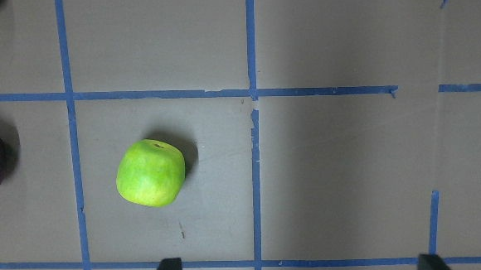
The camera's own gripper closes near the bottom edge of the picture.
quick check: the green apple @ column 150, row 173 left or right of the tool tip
left
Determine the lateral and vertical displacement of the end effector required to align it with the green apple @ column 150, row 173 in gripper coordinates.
left by 5.9 inches; down by 1.1 inches
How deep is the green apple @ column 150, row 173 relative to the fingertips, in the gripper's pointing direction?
11.0 inches
